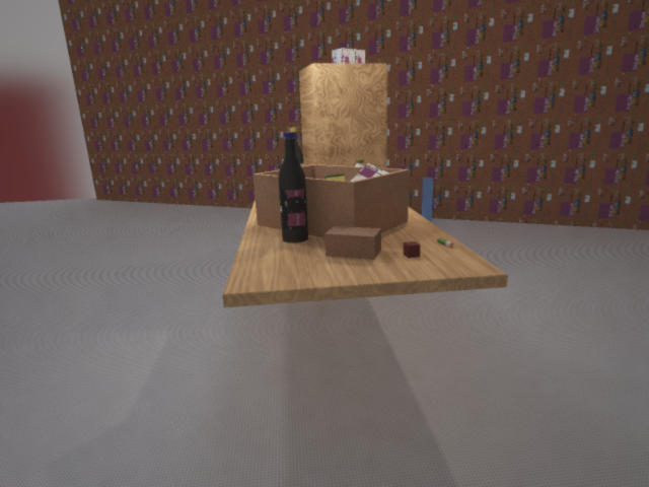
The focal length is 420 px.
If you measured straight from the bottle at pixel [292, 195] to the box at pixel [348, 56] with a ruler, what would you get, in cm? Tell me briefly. Somewhere around 93 cm.
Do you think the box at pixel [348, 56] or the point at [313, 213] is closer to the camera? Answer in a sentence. The point at [313, 213] sits closer.
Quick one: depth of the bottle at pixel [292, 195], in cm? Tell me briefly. Depth: 114 cm.
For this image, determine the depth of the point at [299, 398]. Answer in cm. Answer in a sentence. I'd estimate 149 cm.
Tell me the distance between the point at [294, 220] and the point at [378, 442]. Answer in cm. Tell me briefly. About 72 cm apart.
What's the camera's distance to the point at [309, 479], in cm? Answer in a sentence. The camera is 115 cm from the point at [309, 479].
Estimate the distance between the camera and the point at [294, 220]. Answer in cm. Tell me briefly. Approximately 116 cm.
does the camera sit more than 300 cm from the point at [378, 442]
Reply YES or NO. NO.
